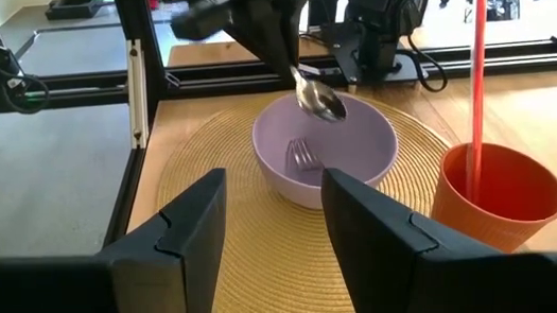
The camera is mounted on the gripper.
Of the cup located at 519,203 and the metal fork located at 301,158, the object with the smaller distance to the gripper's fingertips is the cup.
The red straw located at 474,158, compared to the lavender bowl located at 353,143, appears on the right side in the image.
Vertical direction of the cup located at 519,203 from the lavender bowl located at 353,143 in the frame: down
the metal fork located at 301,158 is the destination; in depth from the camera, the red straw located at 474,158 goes farther
